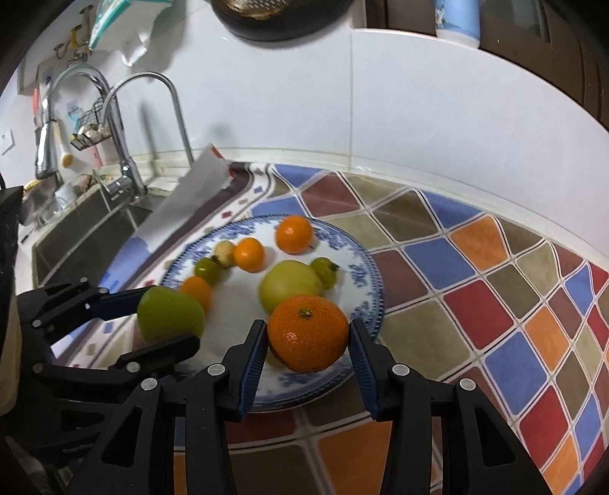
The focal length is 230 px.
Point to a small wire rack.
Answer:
(89, 131)

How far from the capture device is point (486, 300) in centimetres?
19.1

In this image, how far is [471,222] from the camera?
9.47 inches

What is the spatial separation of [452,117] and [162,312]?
0.34 meters

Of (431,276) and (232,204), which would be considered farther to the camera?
(232,204)

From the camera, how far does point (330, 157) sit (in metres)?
0.32

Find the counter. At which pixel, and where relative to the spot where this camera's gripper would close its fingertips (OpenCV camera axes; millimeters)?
(495,274), offset (221, -22, 84)

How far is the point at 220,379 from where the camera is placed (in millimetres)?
71

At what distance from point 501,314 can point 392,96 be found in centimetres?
27.4

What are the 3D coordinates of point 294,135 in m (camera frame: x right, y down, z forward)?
(-0.020, -0.188, 0.313)

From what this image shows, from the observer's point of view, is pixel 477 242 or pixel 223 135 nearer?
pixel 477 242

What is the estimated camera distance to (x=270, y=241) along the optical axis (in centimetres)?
26.0

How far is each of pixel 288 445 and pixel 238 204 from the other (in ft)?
1.03

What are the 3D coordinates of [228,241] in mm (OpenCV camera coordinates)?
(-82, -21, 233)

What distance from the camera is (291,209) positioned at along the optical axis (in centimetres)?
31.8

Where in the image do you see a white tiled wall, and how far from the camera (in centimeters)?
[437, 126], 21.8 centimeters

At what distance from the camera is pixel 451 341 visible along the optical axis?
0.546 ft

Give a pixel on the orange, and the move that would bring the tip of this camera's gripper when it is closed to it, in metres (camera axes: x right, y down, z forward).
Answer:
(307, 332), offset (-0.001, -0.005, -0.027)

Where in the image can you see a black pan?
(274, 19)

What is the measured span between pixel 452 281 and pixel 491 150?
6.89 inches

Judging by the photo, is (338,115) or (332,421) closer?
(332,421)

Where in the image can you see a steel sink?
[88, 236]

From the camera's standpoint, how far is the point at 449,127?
21.1 cm
